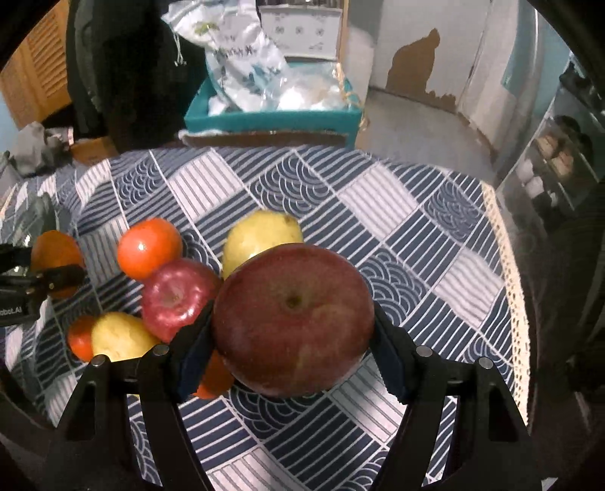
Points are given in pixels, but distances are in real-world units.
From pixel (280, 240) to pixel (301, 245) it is 2.7in.
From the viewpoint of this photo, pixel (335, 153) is 10.7in away.
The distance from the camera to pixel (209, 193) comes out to 10.2in.
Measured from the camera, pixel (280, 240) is 6.8in away.
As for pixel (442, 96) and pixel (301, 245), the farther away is pixel (442, 96).
